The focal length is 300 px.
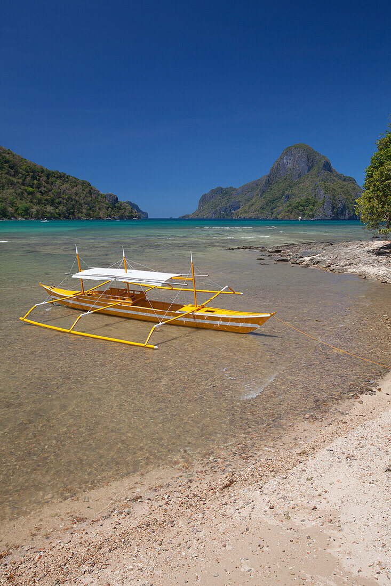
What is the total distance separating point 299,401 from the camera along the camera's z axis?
297 inches

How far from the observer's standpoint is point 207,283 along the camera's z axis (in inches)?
861

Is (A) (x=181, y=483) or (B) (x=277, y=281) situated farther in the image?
(B) (x=277, y=281)

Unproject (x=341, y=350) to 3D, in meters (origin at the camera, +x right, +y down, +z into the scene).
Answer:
(4.94, 1.96, 10.32)

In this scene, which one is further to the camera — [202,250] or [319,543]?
[202,250]

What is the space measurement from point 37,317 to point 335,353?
42.4 ft

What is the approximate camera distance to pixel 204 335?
12.0 metres

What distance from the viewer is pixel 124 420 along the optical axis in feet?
23.0

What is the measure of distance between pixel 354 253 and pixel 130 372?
27978mm

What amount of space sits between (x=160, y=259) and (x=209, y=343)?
23873 mm

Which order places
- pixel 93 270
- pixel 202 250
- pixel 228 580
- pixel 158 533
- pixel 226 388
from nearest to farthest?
pixel 228 580 → pixel 158 533 → pixel 226 388 → pixel 93 270 → pixel 202 250

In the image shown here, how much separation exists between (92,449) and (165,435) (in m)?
1.48

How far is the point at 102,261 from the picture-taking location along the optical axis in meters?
32.5

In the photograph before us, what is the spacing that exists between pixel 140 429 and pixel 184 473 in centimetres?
168

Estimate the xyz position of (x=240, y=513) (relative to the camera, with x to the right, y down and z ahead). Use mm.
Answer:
(642, 3168, 4359)

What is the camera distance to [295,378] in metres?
8.67

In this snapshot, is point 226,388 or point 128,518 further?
point 226,388

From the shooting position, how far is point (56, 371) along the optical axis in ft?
30.5

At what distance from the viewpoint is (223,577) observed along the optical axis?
3.46 metres

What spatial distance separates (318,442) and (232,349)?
509 cm

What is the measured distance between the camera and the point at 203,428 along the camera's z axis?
6672 millimetres

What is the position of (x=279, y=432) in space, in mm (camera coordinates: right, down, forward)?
(1783, 2951, 6438)

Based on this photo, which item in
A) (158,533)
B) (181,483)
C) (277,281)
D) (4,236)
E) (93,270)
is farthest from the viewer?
(4,236)
